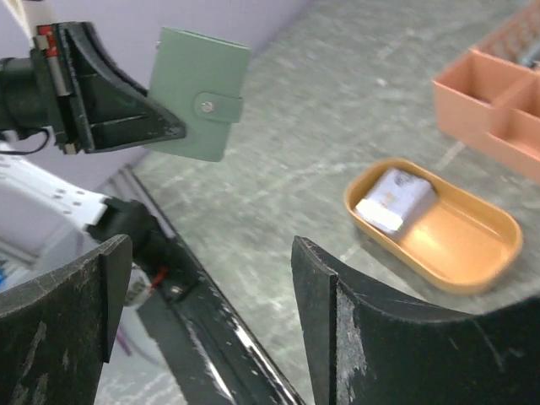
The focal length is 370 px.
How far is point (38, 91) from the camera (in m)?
0.277
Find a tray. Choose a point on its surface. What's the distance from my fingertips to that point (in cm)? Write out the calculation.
Where the fingertips would meet: at (210, 246), depth ≈ 14.9 cm
Tray: at (461, 245), depth ≈ 42.2 cm
Forward = object depth - fingertip depth = 42.2 - 14.9 = 27.3 cm
Right of the fingertips ≈ 28.0 cm
Down from the fingertips ≈ 3.3 cm
Total distance = √(forward² + right² + down²) = √(27.3² + 28.0² + 3.3²) = 39.2 cm
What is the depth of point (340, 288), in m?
0.089
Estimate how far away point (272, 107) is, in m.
0.718
